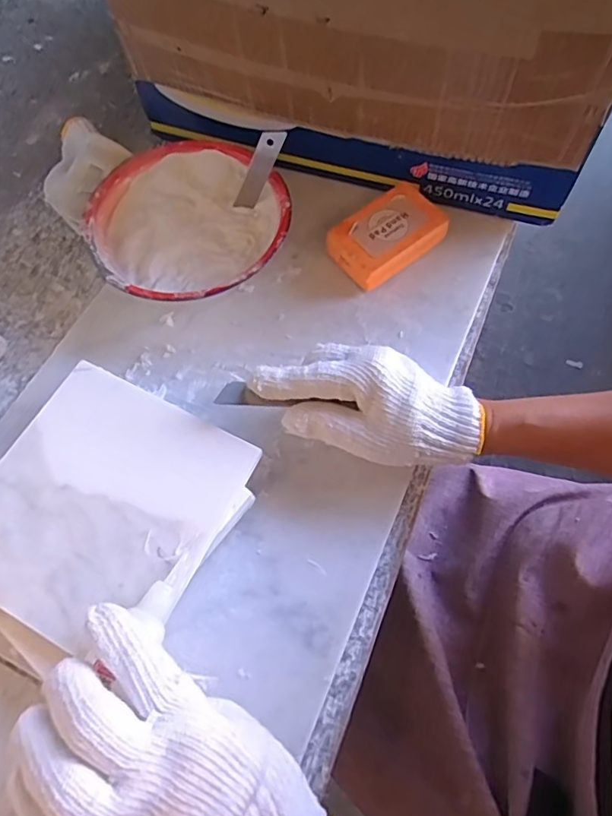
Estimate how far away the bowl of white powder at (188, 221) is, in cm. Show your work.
Endpoints: (82, 221), (291, 221)
Physical size ≈ 18.1 cm
Size in pixels = 291 - 82 = 209 px
Focal length ≈ 530 px
Depth = focal length * physical size / size in pixels = 530 * 18.1 / 209 = 45.9 cm
